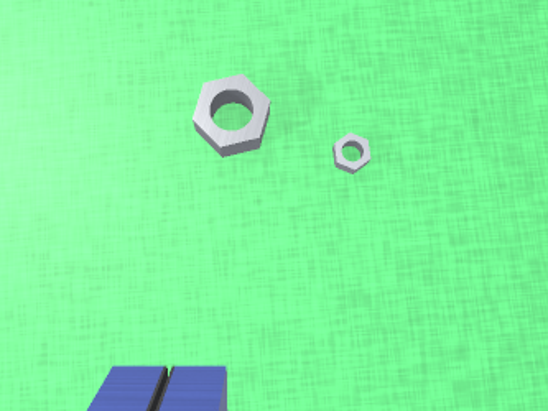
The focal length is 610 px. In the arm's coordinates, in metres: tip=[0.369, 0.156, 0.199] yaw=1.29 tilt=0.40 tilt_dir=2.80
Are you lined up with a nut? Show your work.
Nut: pixel (356, 143)
Where the gripper would land: (220, 362)
Gap right in the picture ≈ 0.063 m
Gap up in the picture ≈ 0.102 m
Picture right, in the arm's axes = (cos(yaw), sin(yaw)) = (cos(1.29), sin(1.29)) = (0.277, 0.961)
Picture up, in the arm's axes = (-sin(yaw), cos(yaw)) = (-0.961, 0.277)
Move = gap right · picture right + gap up · picture up = 0.063 · (0.277, 0.961) + 0.102 · (-0.961, 0.277) = (-0.081, 0.089) m
New position = tip + move = (0.369, 0.156) + (-0.081, 0.089) = (0.288, 0.245) m
Distance to move = √((-0.081)² + 0.089²) = 0.120 m
Lined up (within 0.02 m)? 0.120 ≥ 0.02, so no
